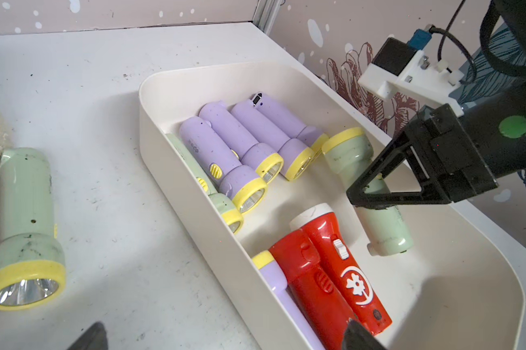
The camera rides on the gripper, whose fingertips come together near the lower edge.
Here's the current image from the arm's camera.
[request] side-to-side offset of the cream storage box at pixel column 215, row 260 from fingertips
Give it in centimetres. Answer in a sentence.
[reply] The lateral move that lines the hand up with the cream storage box at pixel column 215, row 260 is 0.7 centimetres to the left.
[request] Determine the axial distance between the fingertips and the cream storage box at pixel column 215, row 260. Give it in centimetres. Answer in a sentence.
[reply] The approach depth from the fingertips to the cream storage box at pixel column 215, row 260 is about 11.6 centimetres.
